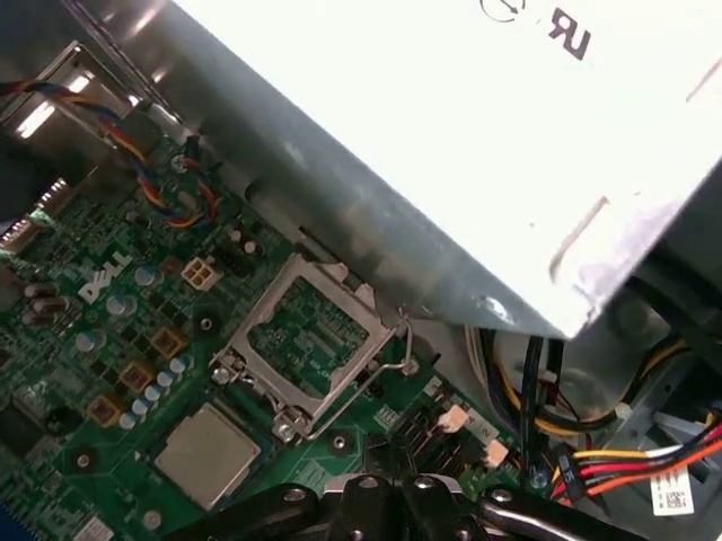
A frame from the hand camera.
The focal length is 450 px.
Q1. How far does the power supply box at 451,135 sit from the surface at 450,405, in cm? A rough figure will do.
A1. Around 15 centimetres.

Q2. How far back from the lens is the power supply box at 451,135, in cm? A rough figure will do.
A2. I'd say 5 centimetres.

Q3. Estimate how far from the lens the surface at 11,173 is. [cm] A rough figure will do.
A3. 13 centimetres or so.

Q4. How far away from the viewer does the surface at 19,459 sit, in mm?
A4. Maybe 184 millimetres.

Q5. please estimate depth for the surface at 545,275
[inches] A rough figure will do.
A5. It's about 2 inches away.

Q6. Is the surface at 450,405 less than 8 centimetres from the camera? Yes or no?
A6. No.

